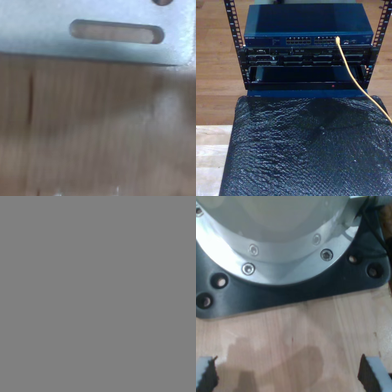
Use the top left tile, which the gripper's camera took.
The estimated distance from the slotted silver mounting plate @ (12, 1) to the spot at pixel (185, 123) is 7 cm.
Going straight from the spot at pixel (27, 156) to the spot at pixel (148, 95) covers 5 cm.
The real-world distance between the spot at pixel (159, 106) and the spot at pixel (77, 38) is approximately 4 cm.
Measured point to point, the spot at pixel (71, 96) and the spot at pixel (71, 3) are 3 cm apart.
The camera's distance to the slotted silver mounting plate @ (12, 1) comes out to 16 cm.
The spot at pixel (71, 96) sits 17 cm from the camera.
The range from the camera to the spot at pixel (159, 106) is 17 cm.
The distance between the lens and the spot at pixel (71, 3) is 16 cm.
